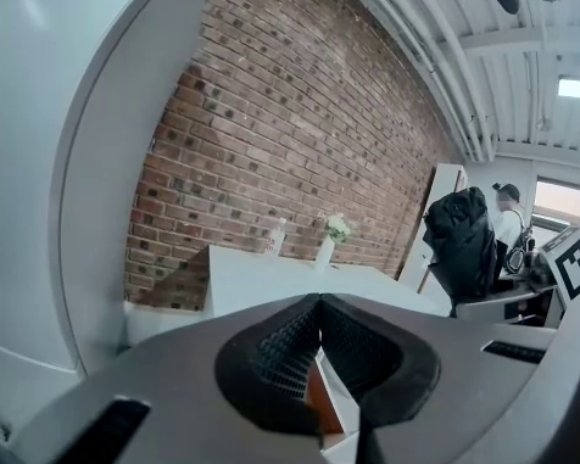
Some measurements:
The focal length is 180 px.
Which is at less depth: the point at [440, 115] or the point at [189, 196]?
the point at [189, 196]
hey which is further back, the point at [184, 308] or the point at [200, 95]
the point at [184, 308]
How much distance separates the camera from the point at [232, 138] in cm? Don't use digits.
seventy-one centimetres
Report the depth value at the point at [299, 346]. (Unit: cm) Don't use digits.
nine centimetres
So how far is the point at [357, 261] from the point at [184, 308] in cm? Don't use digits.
one hundred sixteen centimetres
